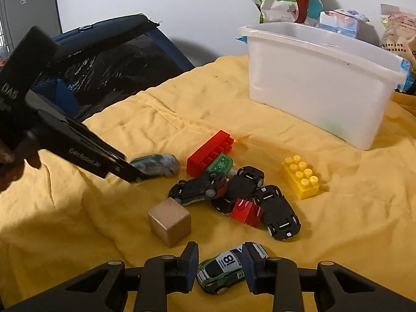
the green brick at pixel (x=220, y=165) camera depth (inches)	10
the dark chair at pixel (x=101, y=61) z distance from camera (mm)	772
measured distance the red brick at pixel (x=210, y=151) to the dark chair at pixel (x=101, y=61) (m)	0.84
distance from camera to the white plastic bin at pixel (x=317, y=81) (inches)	11
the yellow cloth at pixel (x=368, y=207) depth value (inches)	9
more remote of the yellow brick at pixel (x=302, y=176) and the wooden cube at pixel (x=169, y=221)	yellow brick
